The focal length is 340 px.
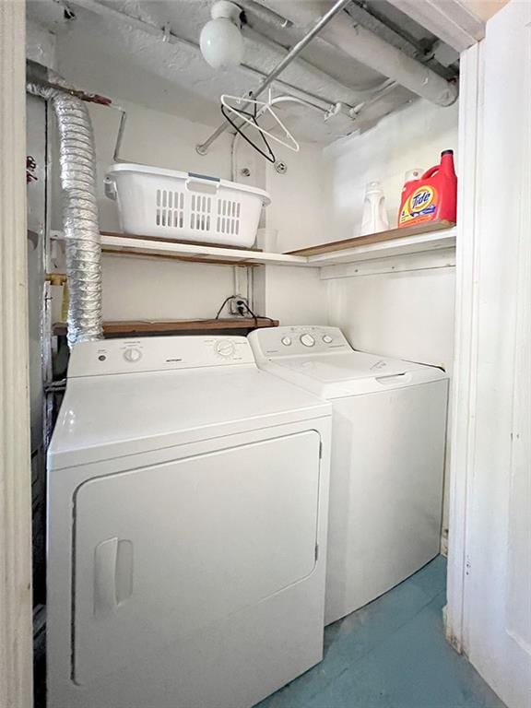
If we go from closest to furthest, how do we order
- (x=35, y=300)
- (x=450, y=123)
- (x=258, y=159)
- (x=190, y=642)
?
1. (x=190, y=642)
2. (x=35, y=300)
3. (x=450, y=123)
4. (x=258, y=159)

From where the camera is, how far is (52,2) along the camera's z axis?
124cm

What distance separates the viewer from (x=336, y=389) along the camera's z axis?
129 centimetres

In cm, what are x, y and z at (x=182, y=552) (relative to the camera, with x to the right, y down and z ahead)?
(-22, 53, 91)

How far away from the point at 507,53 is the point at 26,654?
6.37 feet

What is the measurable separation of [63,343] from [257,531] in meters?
1.35

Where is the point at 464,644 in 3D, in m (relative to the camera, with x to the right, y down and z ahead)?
(0.72, 1.06, 1.23)

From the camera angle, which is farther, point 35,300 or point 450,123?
point 450,123

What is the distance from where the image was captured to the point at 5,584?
0.58 metres

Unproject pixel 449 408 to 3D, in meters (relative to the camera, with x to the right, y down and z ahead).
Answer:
(0.91, 0.27, 1.67)

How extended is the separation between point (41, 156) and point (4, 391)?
128 centimetres

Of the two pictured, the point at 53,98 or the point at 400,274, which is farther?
the point at 400,274

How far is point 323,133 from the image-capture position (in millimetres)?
2154

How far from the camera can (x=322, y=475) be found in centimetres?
115

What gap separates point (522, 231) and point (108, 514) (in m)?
1.36

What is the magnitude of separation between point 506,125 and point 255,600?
163cm

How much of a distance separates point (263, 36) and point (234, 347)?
4.32 feet

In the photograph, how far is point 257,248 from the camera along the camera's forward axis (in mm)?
2053

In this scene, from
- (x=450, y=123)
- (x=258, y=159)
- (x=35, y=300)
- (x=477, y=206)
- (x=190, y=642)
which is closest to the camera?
(x=190, y=642)

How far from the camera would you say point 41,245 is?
1.36 metres

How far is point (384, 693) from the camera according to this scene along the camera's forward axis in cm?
112

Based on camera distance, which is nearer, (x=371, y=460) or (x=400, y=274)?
(x=371, y=460)

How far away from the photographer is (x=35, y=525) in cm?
124
